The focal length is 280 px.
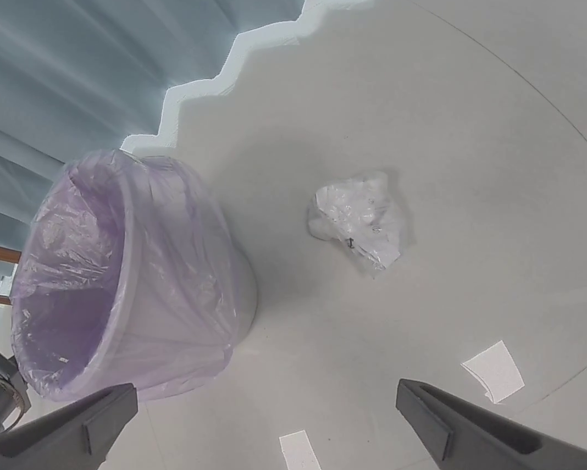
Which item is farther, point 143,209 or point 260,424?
point 260,424

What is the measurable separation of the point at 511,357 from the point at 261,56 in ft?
2.220

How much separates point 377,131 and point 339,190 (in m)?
0.148

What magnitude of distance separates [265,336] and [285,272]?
9.2 centimetres

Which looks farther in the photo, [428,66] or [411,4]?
[411,4]

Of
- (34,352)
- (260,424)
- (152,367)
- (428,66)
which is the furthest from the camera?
(428,66)

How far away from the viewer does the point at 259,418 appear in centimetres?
33.8

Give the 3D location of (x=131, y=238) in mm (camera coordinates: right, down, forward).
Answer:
(-110, 2, 176)

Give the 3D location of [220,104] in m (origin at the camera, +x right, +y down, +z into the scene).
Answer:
(-0.149, -0.275, 0.555)

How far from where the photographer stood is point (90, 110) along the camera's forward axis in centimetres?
51.5

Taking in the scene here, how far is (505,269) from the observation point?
291 mm

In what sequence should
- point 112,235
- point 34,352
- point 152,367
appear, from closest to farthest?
point 152,367 < point 34,352 < point 112,235

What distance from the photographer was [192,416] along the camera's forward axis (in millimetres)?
372

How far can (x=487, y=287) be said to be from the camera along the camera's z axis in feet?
0.963

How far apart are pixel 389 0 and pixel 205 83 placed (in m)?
0.439

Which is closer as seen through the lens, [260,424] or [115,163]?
[115,163]

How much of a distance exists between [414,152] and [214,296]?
324mm

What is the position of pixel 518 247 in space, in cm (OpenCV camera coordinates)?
(26.9, 1.2, 29.1)

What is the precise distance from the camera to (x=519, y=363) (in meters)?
0.253

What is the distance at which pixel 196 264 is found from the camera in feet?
0.682

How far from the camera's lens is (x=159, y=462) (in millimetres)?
364

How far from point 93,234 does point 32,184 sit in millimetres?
556

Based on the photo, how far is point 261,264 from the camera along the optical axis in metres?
0.408
